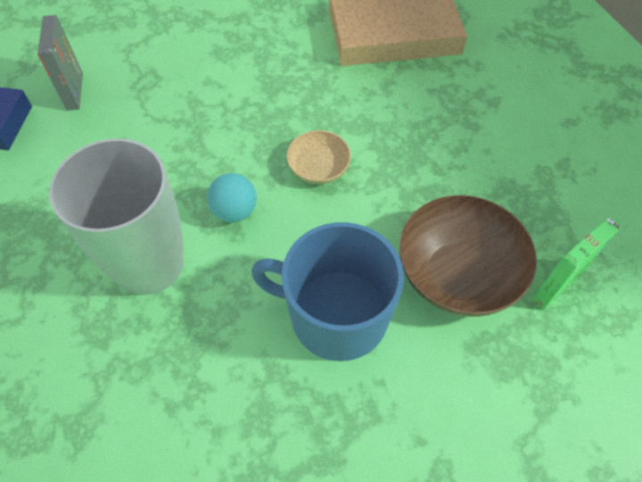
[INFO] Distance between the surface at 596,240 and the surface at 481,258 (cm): 10.0
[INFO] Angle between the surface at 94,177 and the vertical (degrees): 1
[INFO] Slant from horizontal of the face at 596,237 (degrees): 0
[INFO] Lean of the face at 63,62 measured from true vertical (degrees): 0
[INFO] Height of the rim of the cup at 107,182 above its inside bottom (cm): 11.4
